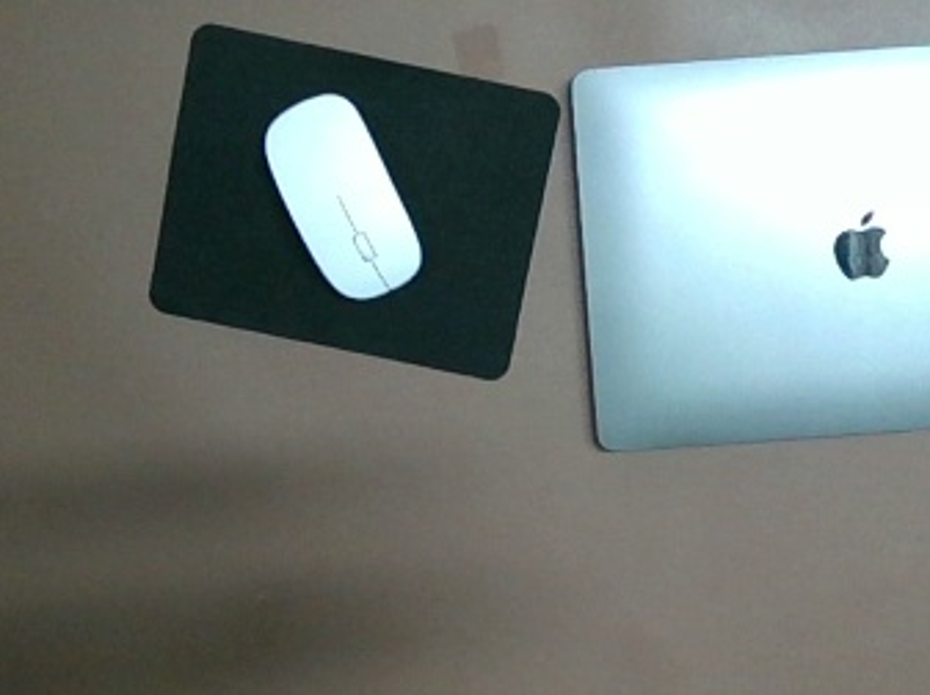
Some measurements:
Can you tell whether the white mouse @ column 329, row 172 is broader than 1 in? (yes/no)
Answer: yes
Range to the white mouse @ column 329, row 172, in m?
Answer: 0.570 m.
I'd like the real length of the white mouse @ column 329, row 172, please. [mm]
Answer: I make the white mouse @ column 329, row 172 about 110 mm.
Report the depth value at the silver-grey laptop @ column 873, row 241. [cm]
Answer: The depth is 58.6 cm.
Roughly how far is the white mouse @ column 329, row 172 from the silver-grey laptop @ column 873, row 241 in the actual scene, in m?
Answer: Somewhere around 0.297 m.
